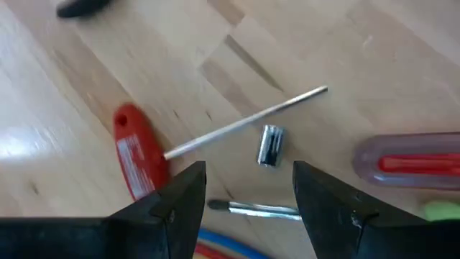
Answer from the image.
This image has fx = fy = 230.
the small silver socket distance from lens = 12.3 cm.
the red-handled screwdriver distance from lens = 9.5 cm.
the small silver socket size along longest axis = 2.1 cm.
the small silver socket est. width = 1.2 cm.
